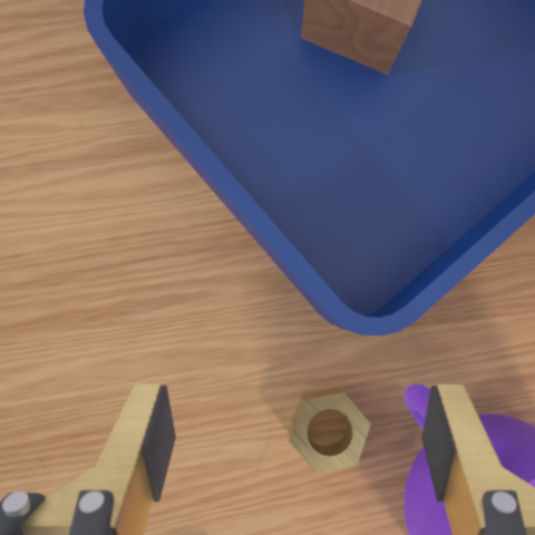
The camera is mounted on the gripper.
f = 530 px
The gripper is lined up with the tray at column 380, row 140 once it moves 4.0cm to the right and 2.5cm up.
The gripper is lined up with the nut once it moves 1.7cm to the right and 8.7cm down.
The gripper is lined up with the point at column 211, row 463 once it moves 4.2cm to the left and 9.8cm down.
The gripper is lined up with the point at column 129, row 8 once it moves 7.5cm to the left and 8.4cm up.
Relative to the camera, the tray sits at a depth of 25.9cm.
